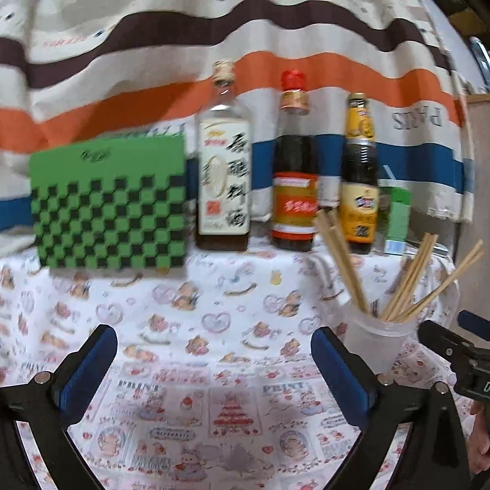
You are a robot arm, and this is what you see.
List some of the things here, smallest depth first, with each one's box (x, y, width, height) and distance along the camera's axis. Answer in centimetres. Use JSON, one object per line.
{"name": "clear plastic cup", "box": [343, 301, 73, 73], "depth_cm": 20.5}
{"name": "green checkered board", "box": [30, 137, 155, 131], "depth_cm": 21.3}
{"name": "wooden chopstick", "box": [381, 233, 49, 88], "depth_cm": 24.6}
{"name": "clear glass bottle", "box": [195, 60, 57, 191], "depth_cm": 24.8}
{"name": "red-capped sauce bottle", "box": [272, 70, 47, 181], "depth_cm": 27.4}
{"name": "yellow-labeled sauce bottle", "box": [339, 92, 40, 162], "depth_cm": 28.1}
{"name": "green drink carton", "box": [376, 186, 35, 69], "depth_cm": 28.3}

